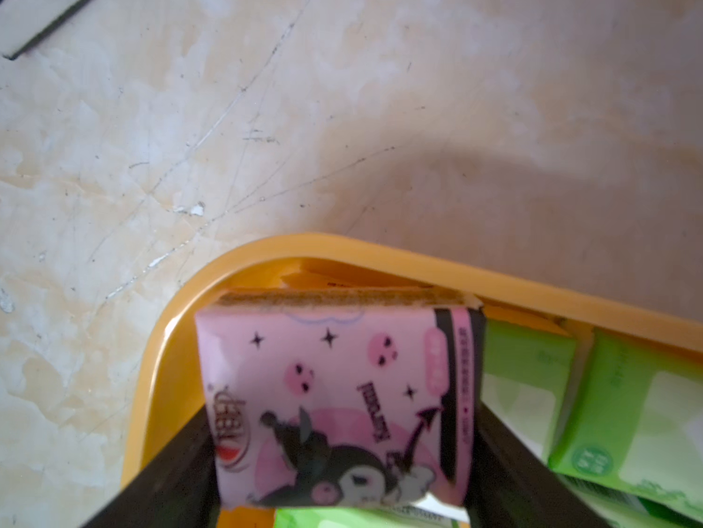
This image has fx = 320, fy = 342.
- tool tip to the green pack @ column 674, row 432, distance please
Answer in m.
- approximately 0.108 m
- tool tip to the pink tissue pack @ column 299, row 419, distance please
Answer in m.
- approximately 0.026 m
